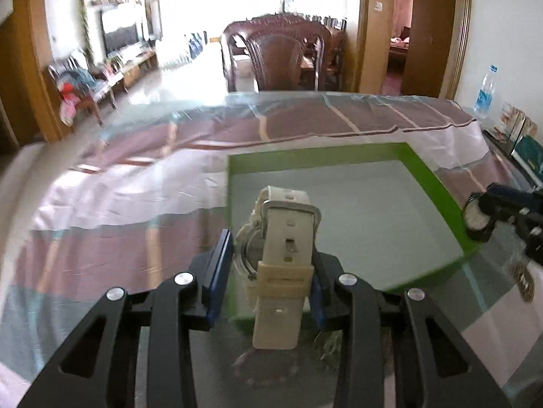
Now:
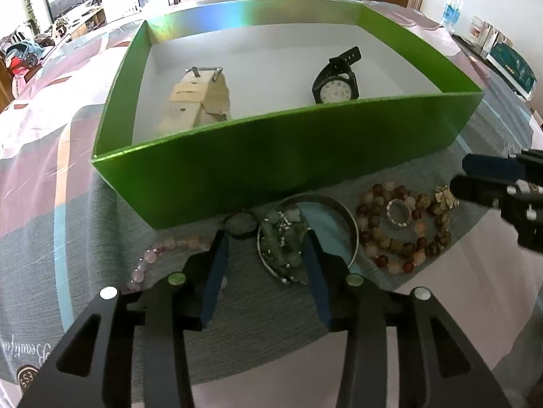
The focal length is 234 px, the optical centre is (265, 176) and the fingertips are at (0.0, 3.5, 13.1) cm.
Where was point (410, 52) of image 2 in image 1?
[435, 201]
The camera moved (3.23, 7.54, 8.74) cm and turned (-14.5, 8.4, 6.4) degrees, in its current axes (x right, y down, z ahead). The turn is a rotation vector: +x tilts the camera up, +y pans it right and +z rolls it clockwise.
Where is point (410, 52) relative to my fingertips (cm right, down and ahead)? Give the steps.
Same point in image 1: (435, 201)
Lens distortion: too large to triangulate
Depth: about 19.2 cm
Right of the camera: about 15.9 cm
Down from the camera: about -13.5 cm
Offset = (right, down, depth) - fingertips = (15.9, -13.5, 19.2) - (0.0, 3.5, 13.1) = (15.9, -17.0, 6.1) cm
Between the fingers? no
